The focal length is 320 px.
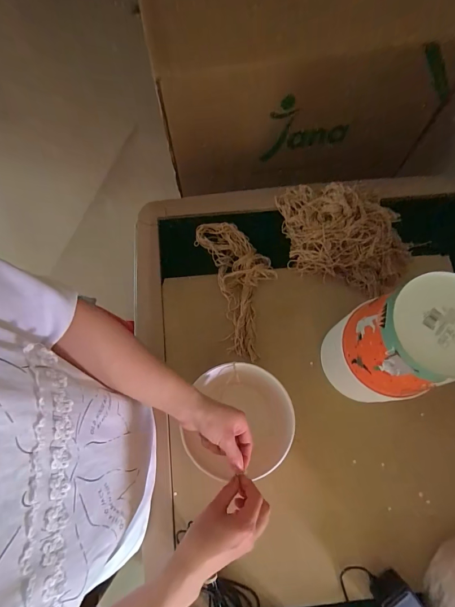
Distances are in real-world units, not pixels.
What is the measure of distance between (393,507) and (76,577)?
0.514 metres

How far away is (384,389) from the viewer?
0.446 metres

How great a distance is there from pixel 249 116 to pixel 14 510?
2.627 ft

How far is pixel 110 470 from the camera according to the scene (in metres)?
0.334

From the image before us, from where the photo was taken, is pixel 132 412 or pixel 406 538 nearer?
pixel 132 412

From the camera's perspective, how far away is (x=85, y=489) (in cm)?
28.0

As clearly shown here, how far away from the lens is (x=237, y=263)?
63.5cm

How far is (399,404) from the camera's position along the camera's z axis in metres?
0.560

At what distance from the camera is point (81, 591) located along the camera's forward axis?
0.243 metres

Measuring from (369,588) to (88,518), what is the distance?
1.592ft

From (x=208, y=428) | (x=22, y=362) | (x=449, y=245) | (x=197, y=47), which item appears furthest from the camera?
(x=449, y=245)

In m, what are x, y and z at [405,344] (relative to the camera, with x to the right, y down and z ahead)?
(0.213, 0.052, 0.369)

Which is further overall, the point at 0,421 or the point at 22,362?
the point at 22,362

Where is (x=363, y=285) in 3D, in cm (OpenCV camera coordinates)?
(26.9, -2.7, 62.7)

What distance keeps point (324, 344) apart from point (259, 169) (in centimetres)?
54.2

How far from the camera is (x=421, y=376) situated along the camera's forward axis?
37.0cm

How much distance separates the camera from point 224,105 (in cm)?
72.6

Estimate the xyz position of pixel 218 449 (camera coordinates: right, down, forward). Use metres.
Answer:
(-0.011, 0.210, 0.425)

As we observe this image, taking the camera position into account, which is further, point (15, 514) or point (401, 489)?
point (401, 489)

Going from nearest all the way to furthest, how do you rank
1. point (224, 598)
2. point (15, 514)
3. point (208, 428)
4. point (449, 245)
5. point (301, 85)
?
1. point (15, 514)
2. point (208, 428)
3. point (224, 598)
4. point (301, 85)
5. point (449, 245)

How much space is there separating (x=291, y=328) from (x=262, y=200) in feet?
0.928

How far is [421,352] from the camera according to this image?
0.364 meters

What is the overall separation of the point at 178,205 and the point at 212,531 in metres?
0.603
